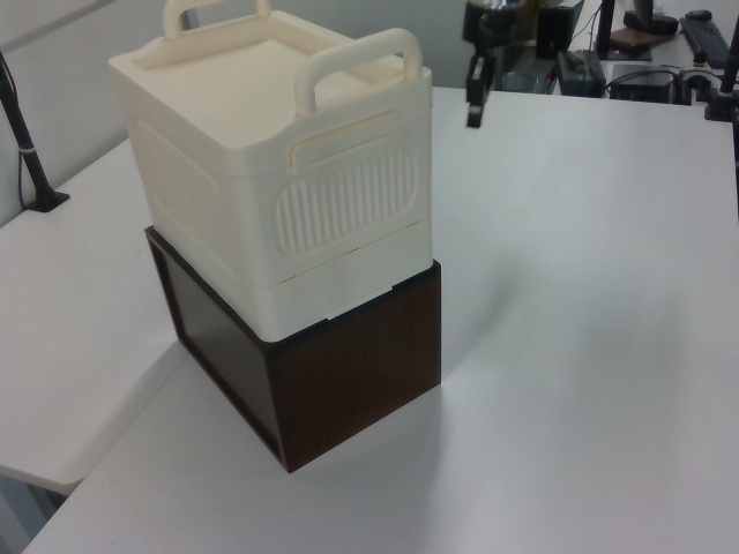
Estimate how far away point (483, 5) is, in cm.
97.3
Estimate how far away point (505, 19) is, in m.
0.974
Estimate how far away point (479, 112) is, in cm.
106.8
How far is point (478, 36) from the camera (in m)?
0.988
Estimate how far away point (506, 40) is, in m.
0.993
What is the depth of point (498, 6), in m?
0.968
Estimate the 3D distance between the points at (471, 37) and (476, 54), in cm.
2.5
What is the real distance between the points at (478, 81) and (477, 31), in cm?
6.8
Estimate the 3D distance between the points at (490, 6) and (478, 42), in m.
0.049
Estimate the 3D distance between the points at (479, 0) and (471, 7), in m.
0.037
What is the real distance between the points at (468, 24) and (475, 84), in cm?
8.4
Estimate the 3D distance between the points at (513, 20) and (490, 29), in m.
0.037
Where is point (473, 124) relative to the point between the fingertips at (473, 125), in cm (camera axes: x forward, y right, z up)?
-1.4, -0.2, -0.1
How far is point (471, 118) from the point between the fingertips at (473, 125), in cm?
2.1
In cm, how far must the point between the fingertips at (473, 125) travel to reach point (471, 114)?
2.5
